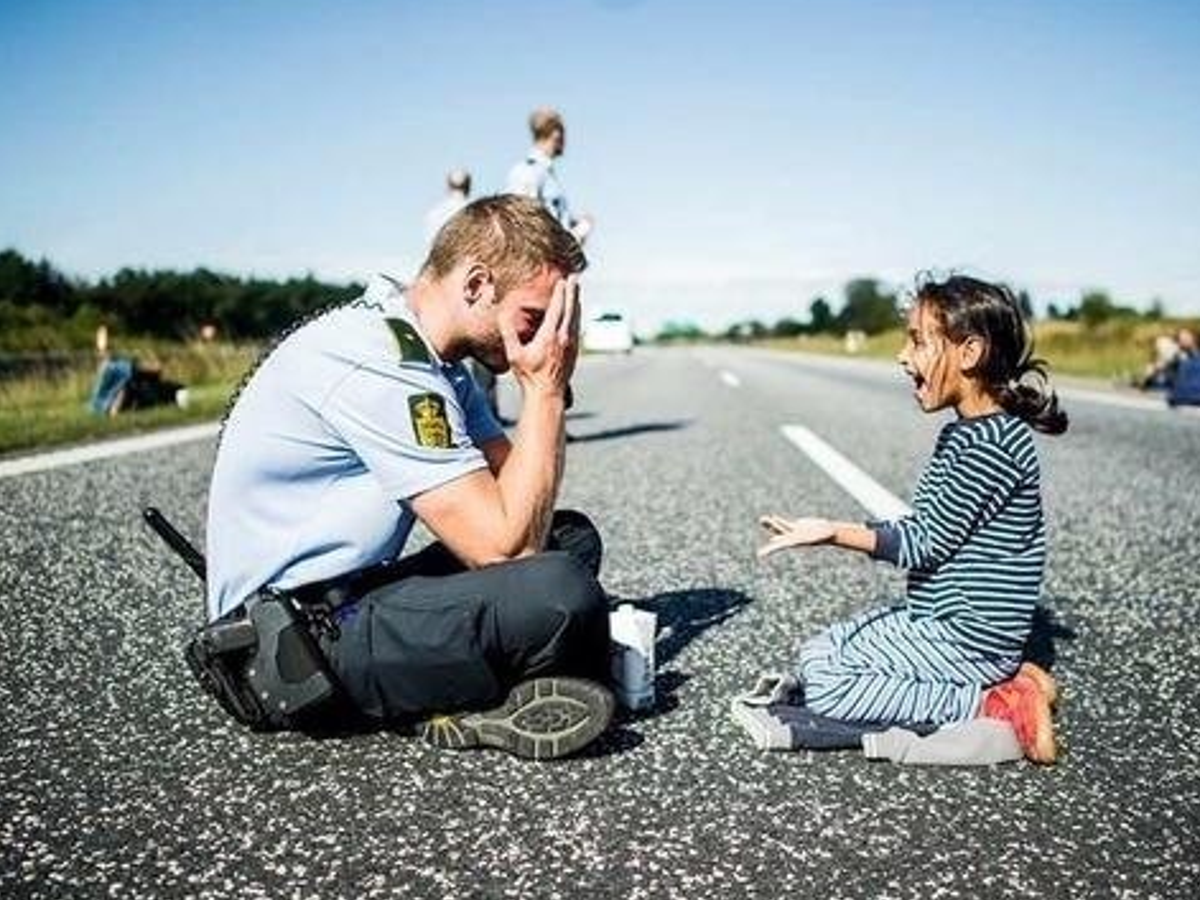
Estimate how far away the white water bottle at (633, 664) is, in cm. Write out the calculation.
Opposite edges: (633, 604), (633, 713)
Actual size ≈ 28.1 cm
Size in the image = 713 − 604 = 109 px
Focal length ≈ 990 px
Distance from the camera = focal length × actual size ÷ size in the image = 990 × 28.1 ÷ 109 = 255.2 cm
